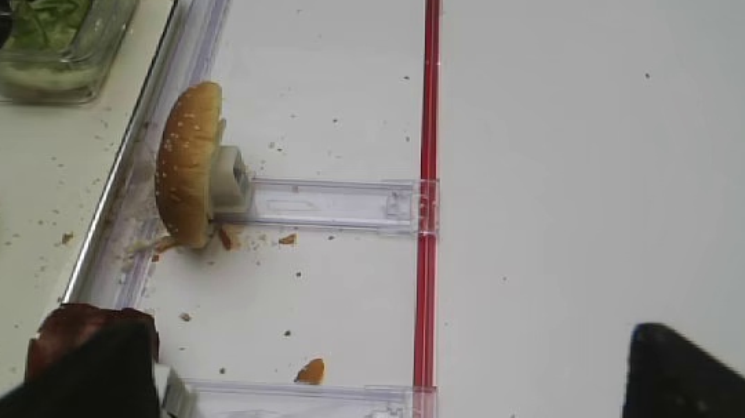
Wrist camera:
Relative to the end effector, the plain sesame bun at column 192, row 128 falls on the left.
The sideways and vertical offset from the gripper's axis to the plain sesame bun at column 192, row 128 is 100 mm left and 24 mm down.
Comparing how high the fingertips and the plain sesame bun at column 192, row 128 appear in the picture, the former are lower.
